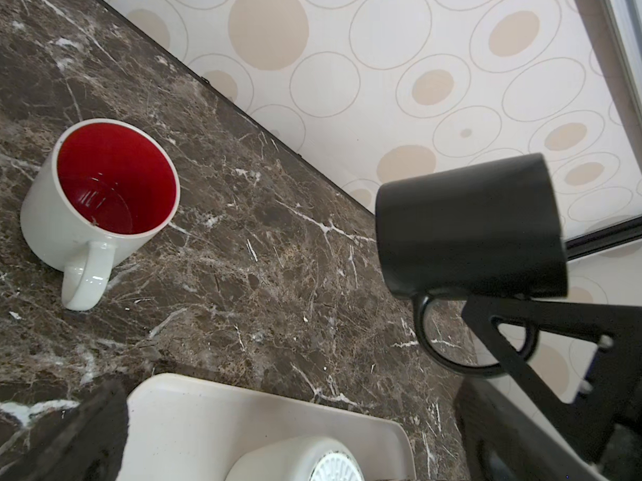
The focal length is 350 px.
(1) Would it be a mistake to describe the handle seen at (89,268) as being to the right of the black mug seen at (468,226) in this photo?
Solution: yes
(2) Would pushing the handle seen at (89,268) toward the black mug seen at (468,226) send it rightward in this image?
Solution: yes
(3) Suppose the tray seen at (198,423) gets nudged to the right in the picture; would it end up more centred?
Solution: yes
